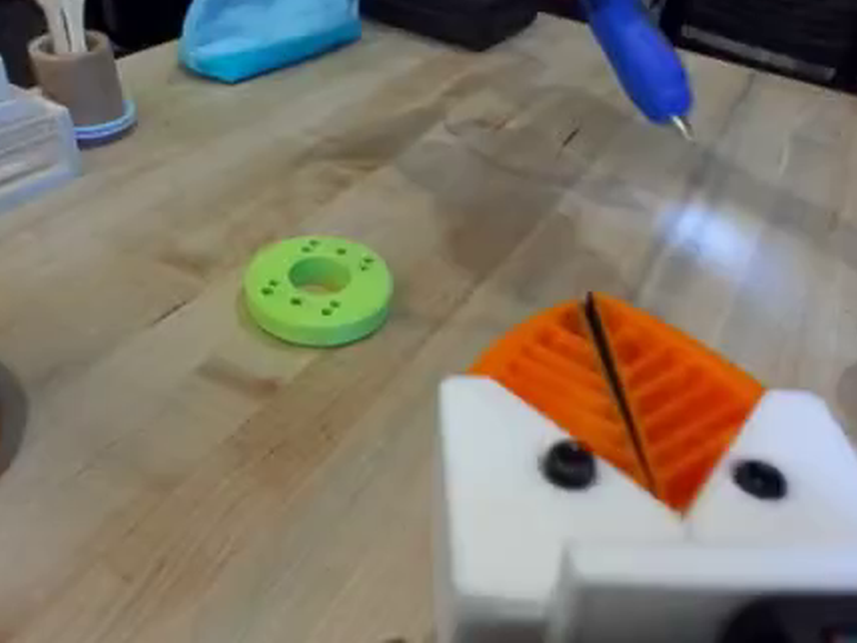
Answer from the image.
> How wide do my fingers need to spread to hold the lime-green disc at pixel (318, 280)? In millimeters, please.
About 85mm, judging by the image.
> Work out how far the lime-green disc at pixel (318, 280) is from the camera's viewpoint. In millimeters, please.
The lime-green disc at pixel (318, 280) sits about 454mm away.
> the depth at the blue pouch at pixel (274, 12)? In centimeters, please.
About 70.7cm from the camera.
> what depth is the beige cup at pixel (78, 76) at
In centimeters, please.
It's 54.1cm away.
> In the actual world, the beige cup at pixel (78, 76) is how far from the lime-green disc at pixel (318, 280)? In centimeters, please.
Approximately 25.8cm.
